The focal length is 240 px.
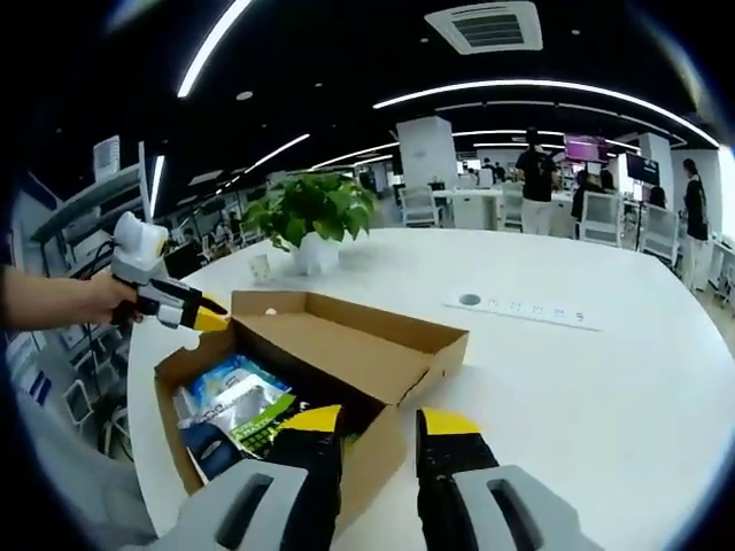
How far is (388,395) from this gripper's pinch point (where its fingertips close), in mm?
41

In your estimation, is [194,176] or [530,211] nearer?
[530,211]

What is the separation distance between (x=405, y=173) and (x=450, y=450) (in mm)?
5763

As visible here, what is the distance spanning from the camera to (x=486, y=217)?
2802mm

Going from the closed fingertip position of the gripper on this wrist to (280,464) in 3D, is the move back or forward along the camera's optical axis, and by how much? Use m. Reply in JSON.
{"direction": "back", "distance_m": 0.070}

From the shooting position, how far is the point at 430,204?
10.052 feet

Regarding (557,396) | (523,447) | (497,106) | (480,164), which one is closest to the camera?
(523,447)

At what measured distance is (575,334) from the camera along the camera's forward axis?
0.913 feet

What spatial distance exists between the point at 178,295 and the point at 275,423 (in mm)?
218

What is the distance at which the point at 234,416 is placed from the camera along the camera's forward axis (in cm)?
17.9

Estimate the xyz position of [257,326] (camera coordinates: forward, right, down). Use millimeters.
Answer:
(292, -160, 42)

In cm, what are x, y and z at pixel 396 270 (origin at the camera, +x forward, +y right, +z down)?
(62.4, 4.6, -6.3)

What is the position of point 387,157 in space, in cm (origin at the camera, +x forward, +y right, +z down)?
(523.6, 21.3, -333.2)

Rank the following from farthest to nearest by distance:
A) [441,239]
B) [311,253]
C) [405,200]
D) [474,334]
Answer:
[405,200] > [441,239] > [311,253] > [474,334]

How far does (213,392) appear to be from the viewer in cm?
25.5

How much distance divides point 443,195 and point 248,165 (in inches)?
199.84

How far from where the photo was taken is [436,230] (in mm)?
993

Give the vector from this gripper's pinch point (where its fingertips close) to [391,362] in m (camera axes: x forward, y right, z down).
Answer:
(0.125, 0.002, 0.017)

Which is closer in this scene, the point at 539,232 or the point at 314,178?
the point at 314,178

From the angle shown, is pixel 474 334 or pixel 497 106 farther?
pixel 497 106

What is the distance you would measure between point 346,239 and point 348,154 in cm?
538.8

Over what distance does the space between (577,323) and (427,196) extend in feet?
10.094

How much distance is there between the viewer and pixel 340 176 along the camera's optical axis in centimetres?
60.9

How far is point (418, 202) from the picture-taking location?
10.189ft

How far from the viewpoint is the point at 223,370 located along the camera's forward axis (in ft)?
0.957

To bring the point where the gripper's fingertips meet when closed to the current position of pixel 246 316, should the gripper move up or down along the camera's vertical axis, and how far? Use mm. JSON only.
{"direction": "up", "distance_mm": 23}

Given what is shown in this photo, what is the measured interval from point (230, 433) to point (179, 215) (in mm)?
6795
